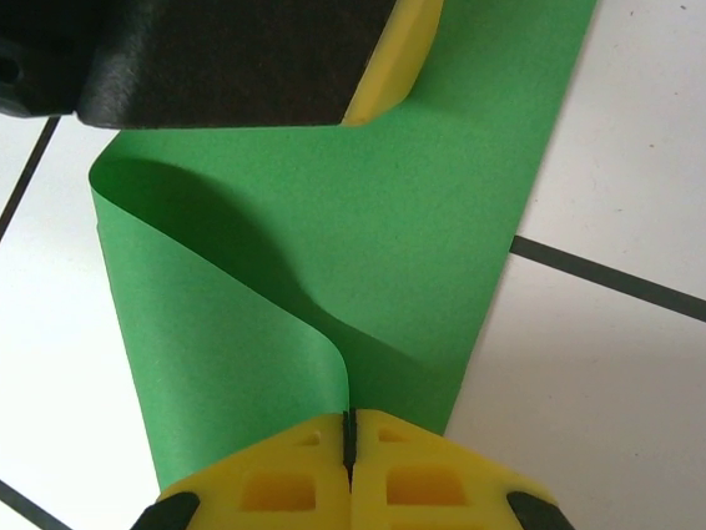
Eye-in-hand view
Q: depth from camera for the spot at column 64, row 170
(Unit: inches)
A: 5.2
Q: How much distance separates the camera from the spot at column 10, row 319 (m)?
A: 0.126
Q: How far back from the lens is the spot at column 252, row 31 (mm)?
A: 62
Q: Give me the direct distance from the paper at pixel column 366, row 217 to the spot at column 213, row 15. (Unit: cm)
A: 5.9
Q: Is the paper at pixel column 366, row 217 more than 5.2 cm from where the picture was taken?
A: Yep.
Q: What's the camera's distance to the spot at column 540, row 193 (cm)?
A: 10.4
